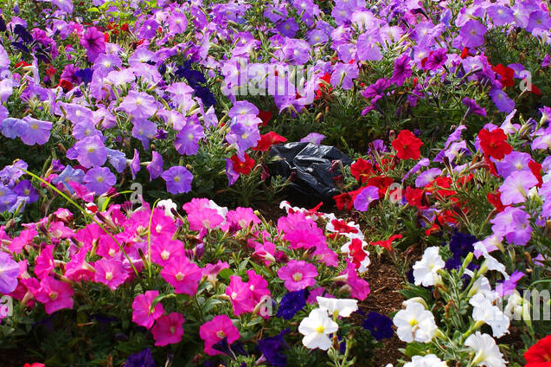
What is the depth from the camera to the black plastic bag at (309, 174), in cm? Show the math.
Edges: (268, 161), (351, 161)
Real span parallel to the image plane: about 26.9 cm
Span in the image = 351 - 268 = 83 px
Focal length: about 1000 px
Depth = focal length * real span / span in the image = 1000 * 26.9 / 83 = 324.1 cm
